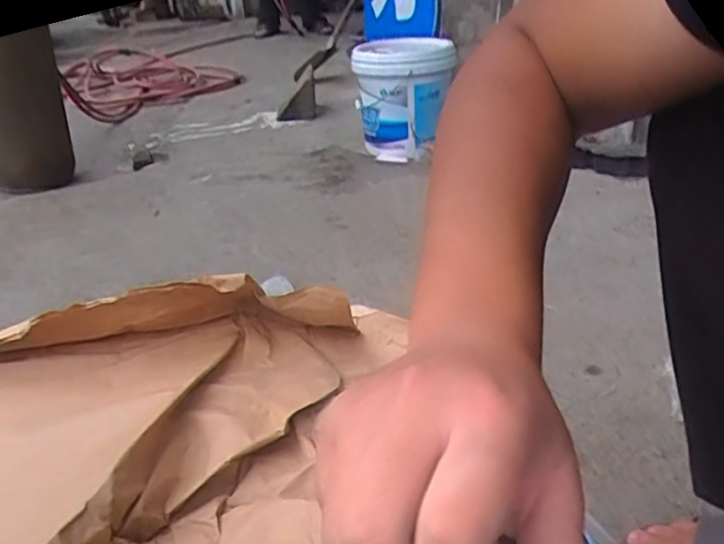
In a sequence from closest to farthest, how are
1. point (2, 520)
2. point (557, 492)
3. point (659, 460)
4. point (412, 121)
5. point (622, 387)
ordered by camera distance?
1. point (557, 492)
2. point (2, 520)
3. point (659, 460)
4. point (622, 387)
5. point (412, 121)

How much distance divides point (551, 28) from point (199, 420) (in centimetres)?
55.3

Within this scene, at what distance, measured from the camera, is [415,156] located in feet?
5.15

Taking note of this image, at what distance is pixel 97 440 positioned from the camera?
67.0cm

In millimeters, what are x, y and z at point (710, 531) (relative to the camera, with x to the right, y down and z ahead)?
(287, 213, 533)

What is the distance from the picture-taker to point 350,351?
2.727 feet

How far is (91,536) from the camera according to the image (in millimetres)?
545

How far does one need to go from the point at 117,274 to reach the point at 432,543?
1.10m

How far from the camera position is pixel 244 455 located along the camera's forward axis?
0.66m

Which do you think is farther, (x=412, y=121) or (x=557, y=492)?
(x=412, y=121)

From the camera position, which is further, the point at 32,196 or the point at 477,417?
the point at 32,196

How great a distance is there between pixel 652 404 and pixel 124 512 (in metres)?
0.60

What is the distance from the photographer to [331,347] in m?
0.84

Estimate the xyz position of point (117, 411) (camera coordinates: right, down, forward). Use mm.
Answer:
(-270, 154, 716)

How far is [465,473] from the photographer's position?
18.8 centimetres

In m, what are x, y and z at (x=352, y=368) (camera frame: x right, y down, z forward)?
(-0.011, 0.119, 0.793)

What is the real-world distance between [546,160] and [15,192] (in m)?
1.57

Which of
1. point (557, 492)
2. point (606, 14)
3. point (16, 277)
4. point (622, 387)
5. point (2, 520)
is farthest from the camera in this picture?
point (16, 277)

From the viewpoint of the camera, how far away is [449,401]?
0.699ft

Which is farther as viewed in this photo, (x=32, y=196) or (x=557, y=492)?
(x=32, y=196)

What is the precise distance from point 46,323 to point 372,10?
126.9cm

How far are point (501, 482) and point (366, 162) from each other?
143.7 cm

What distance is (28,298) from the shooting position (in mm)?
1067
